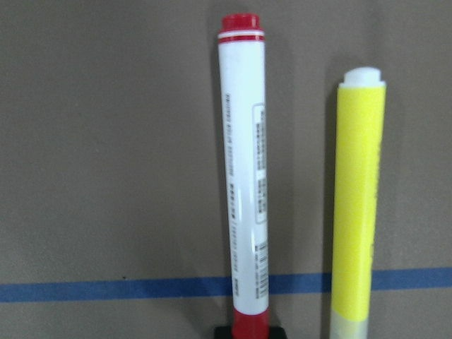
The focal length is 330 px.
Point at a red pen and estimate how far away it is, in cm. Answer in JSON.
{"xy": [243, 176], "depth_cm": 12.1}
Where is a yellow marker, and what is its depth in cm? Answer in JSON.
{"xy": [357, 204], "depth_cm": 12.4}
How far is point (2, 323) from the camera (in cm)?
16.2
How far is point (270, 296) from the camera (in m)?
0.151
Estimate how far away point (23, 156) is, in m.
0.136
